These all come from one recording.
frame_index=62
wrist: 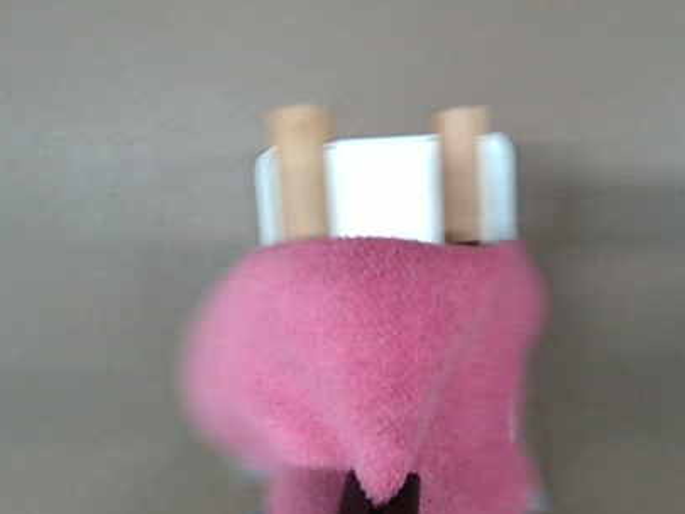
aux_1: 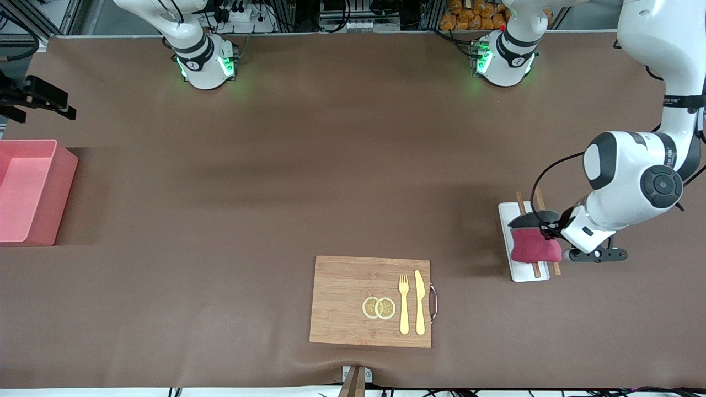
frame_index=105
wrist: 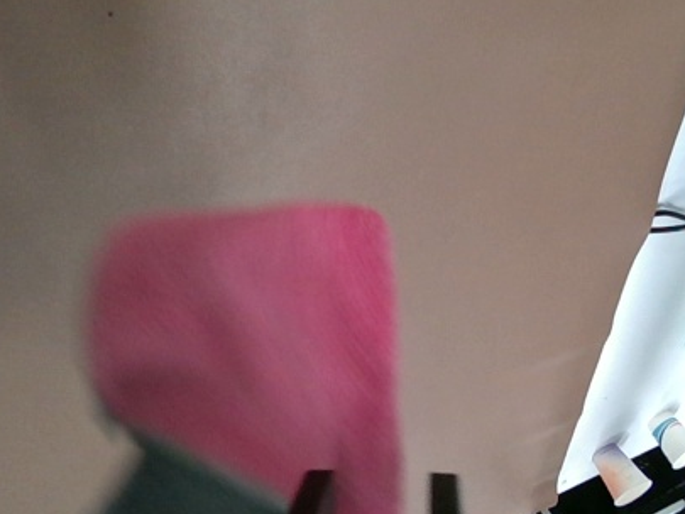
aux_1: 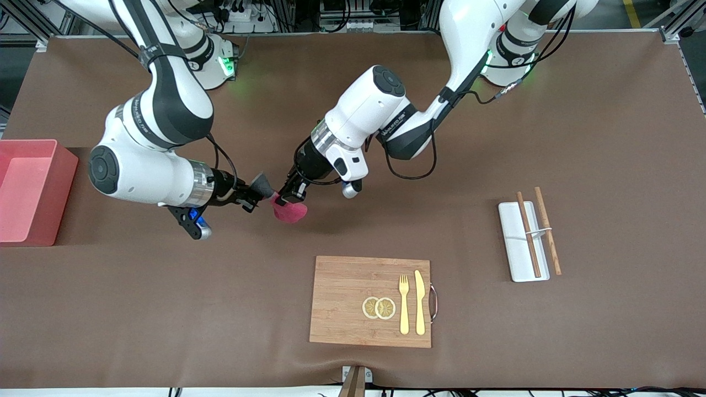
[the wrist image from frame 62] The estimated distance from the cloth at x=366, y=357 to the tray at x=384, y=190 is 5.5 inches.
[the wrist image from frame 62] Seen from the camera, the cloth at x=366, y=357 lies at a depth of 5.7 inches.
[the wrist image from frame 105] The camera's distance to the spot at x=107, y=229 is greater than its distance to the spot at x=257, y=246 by 6.7 inches.
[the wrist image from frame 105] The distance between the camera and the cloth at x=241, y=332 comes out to 8.8 inches.
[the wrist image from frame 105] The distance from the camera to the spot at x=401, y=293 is 22.6 inches.
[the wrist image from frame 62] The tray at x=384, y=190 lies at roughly 10.8 inches from the camera.
